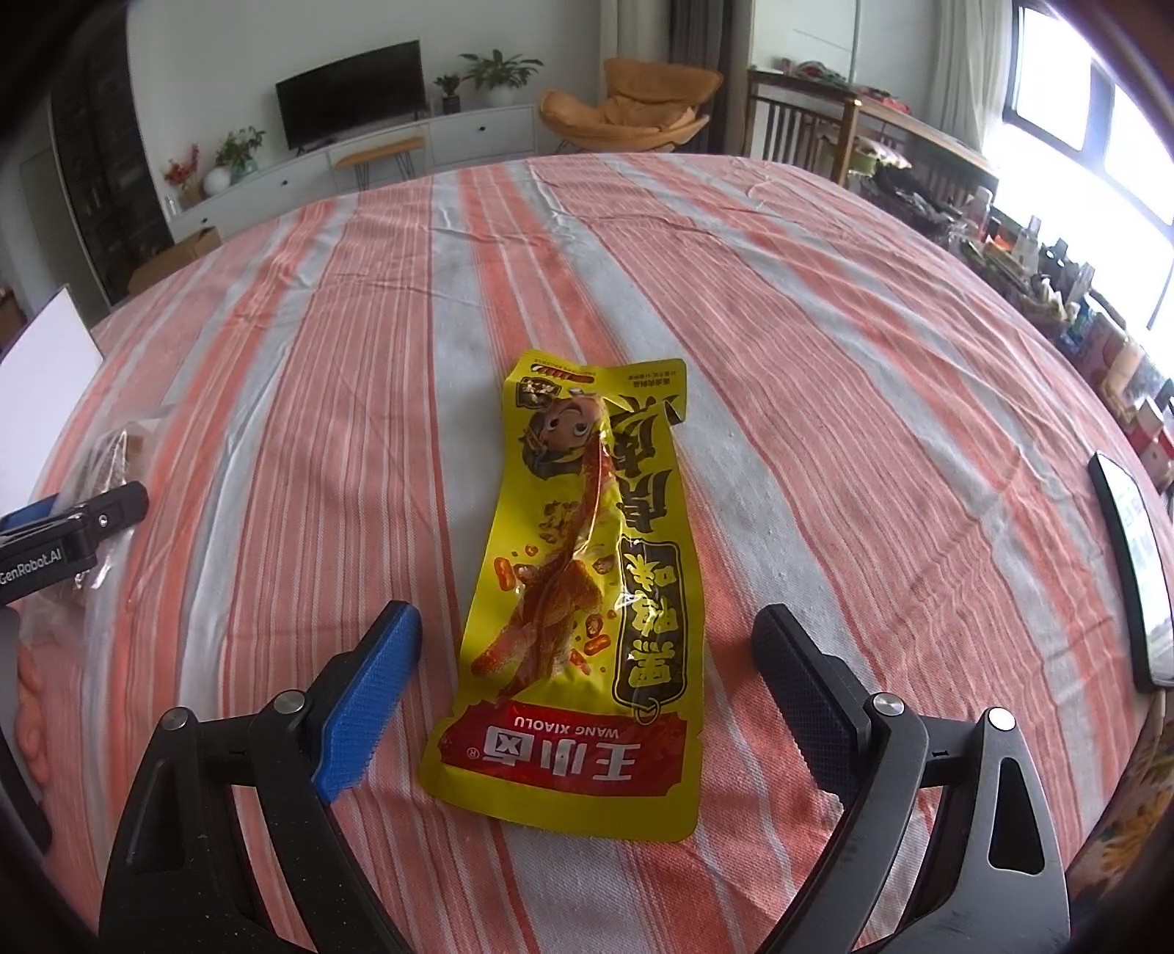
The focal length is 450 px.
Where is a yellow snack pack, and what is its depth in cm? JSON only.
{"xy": [572, 726], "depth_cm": 9.4}
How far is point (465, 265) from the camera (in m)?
0.24
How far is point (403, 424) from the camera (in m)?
0.16
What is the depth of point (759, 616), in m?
0.10
